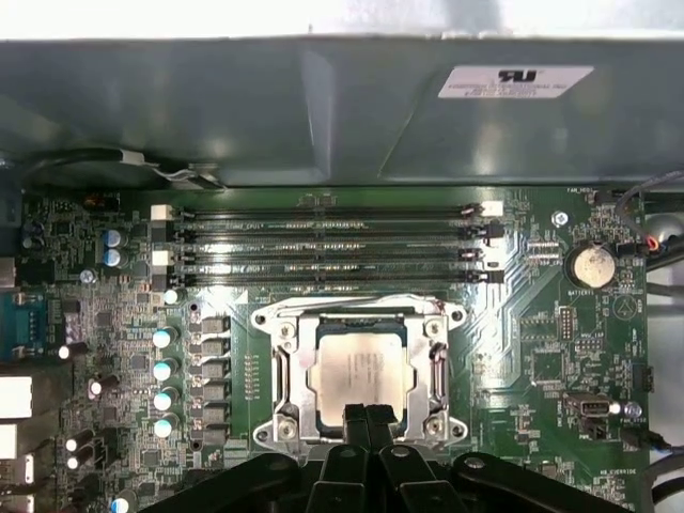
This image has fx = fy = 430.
distance camera to the round silver coin battery at pixel 588,264 ... 20.1 cm
depth reading for the spot at 527,233 ... 20.7 cm
true distance the thin grey metal cpu cover at pixel 360,319 to the spot at 527,233 ... 9.2 cm
the thin grey metal cpu cover at pixel 360,319 depth from viewpoint ... 19.9 cm
measured depth of the small pale silvery-grey square cpu at pixel 362,374 ... 19.6 cm
